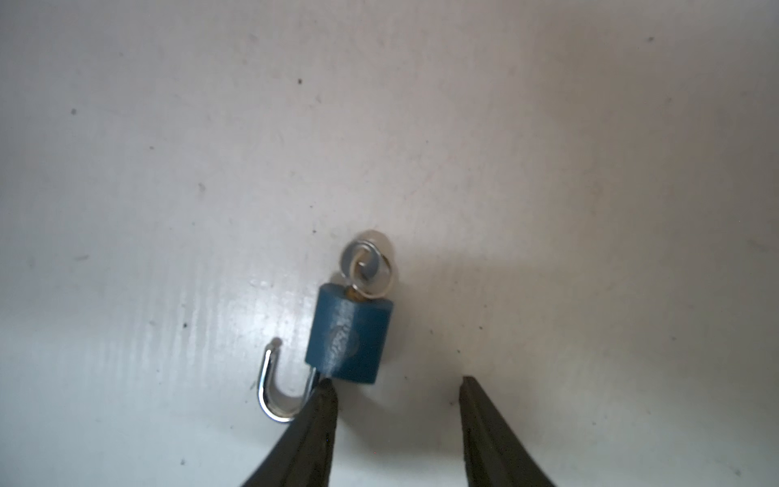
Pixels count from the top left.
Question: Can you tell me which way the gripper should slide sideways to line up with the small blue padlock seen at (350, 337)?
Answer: left

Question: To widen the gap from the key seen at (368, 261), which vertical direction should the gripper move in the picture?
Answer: down

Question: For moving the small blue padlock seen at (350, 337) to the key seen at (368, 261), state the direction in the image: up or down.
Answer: up

